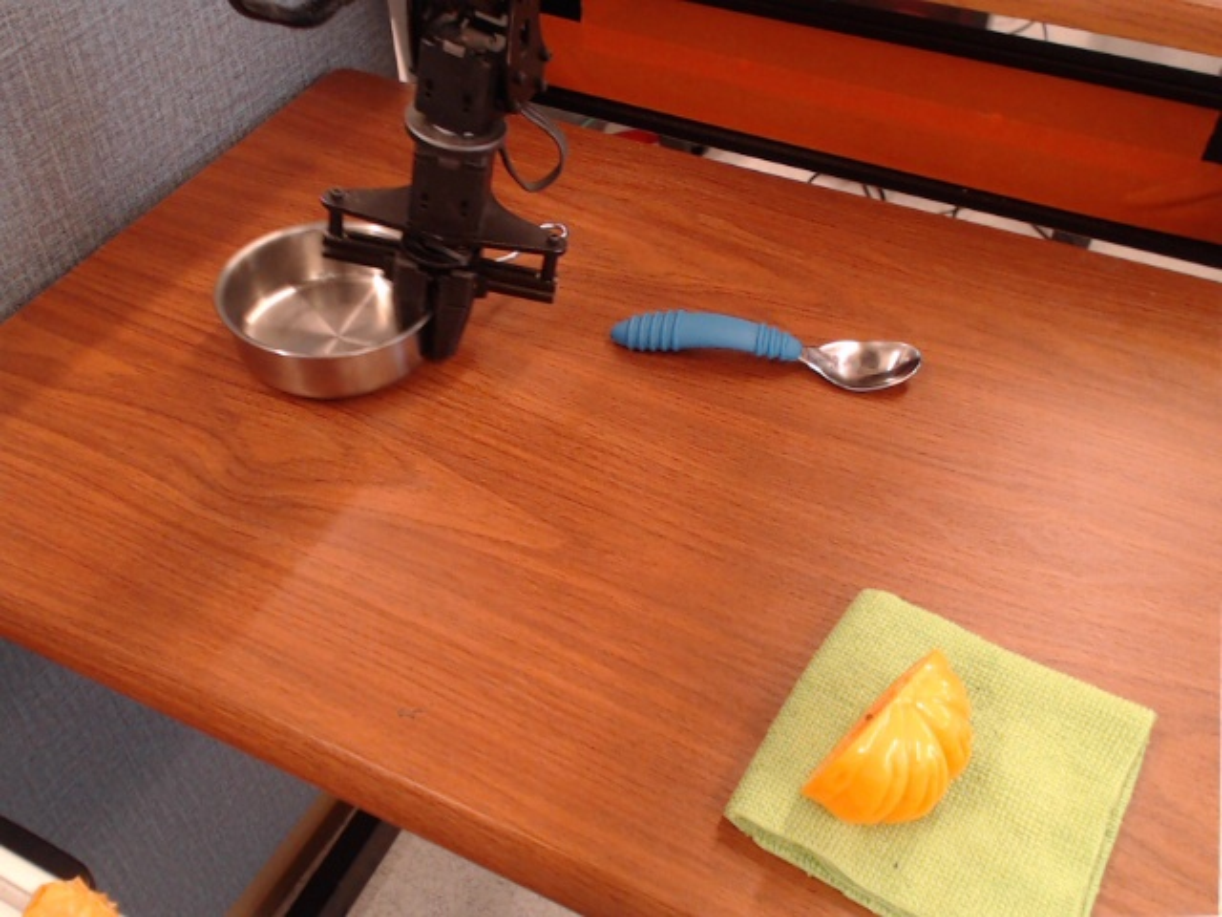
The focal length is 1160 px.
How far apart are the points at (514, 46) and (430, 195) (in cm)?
7.5
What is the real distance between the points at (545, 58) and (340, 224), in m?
0.113
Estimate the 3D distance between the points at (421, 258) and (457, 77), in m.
0.089
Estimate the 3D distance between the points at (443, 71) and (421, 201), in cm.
5.7
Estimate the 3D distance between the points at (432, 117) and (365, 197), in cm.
5.5
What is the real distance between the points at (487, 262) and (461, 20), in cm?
10.1
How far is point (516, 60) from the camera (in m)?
0.422
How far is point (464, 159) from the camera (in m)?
0.452
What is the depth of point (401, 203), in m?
0.484
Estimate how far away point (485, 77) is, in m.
0.426
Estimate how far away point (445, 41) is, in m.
0.424
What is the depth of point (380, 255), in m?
0.494
